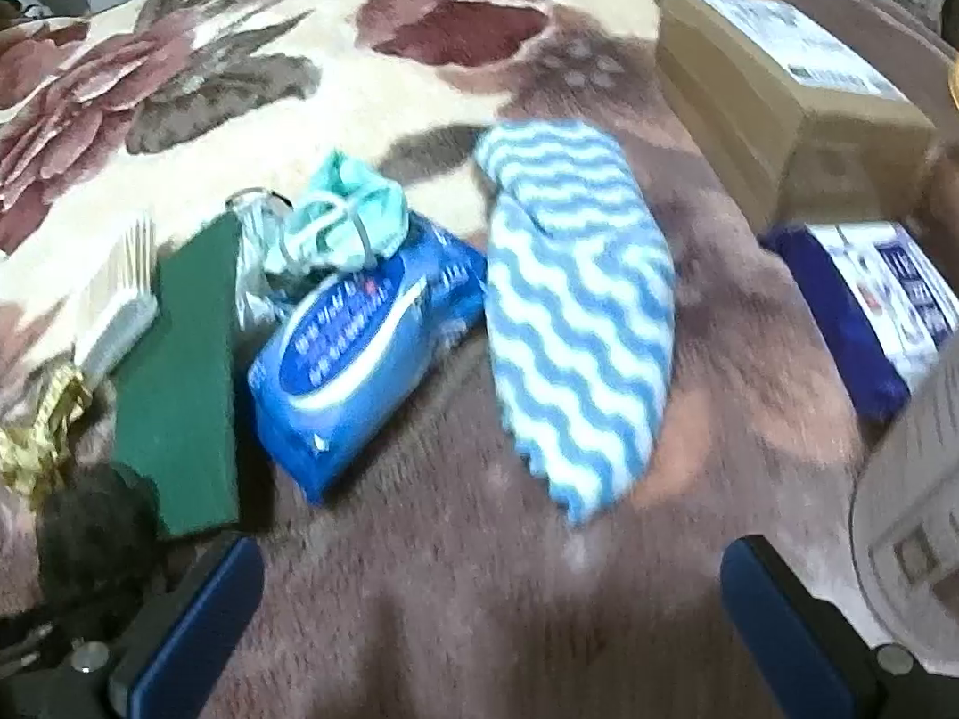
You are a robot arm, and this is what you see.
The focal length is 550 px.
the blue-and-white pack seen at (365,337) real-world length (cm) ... 11
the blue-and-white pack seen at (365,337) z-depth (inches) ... 8
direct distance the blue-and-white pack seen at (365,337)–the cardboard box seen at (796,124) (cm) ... 20
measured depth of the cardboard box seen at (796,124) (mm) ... 182
